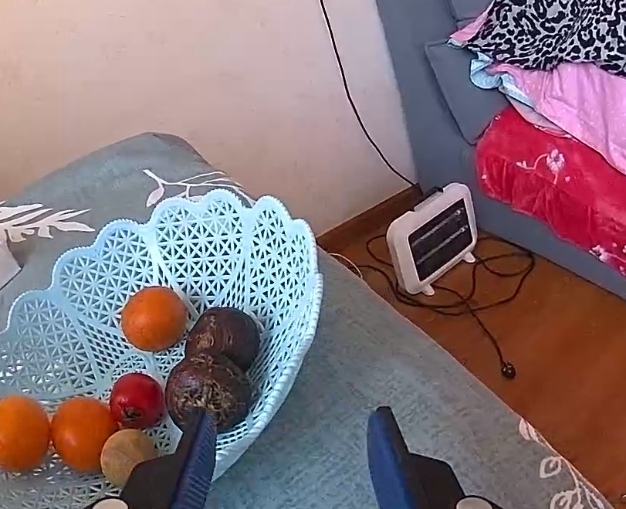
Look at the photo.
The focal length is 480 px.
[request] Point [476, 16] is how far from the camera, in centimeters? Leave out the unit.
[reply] 128.4
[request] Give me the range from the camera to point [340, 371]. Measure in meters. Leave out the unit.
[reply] 0.218
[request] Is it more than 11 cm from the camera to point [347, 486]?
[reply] yes
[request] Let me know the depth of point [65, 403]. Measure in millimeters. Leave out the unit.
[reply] 209
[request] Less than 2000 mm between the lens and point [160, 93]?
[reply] yes
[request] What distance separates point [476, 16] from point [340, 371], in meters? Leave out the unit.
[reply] 1.422
